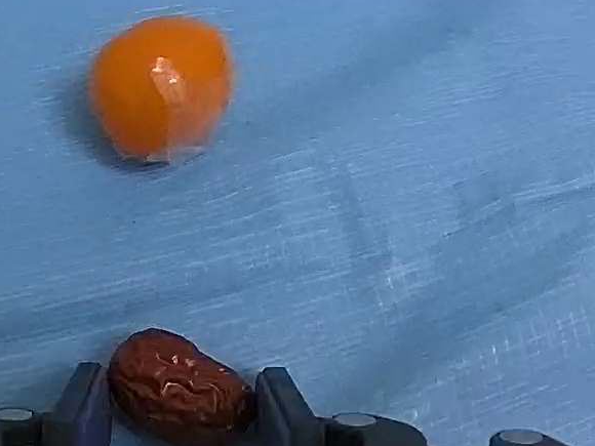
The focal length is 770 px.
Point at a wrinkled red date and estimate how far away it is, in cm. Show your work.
Location: (179, 404)
Endpoints: (113, 352), (242, 435)
Size in pixels = √((242 - 113)² + (435 - 352)²) = 153 px
Actual size ≈ 3.1 cm
Depth = focal length × actual size / size in pixels = 770 × 3.1 / 153 = 15.6 cm
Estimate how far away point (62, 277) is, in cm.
18.1
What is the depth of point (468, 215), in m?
0.193
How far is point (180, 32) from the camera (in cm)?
18.2
